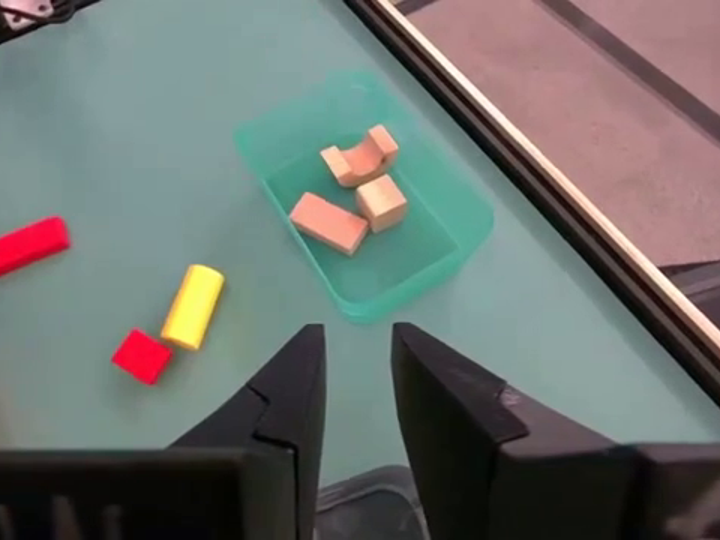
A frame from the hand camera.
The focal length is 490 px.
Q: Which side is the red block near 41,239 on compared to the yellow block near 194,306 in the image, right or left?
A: left
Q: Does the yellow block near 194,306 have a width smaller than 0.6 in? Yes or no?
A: no
